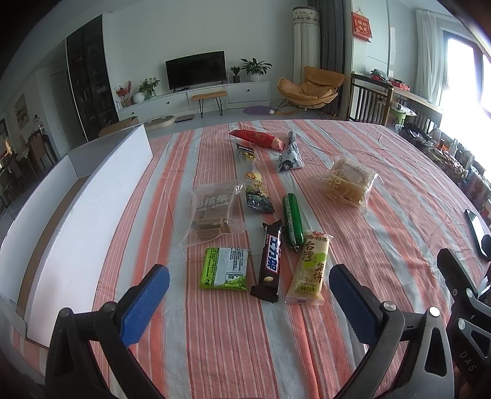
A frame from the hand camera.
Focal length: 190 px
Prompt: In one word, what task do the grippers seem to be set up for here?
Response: Sorting

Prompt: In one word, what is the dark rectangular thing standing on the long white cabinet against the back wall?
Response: Television

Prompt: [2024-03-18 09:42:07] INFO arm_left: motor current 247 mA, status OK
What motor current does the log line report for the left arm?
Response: 247 mA

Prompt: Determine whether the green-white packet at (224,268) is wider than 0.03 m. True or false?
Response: true

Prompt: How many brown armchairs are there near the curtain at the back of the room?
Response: Just one

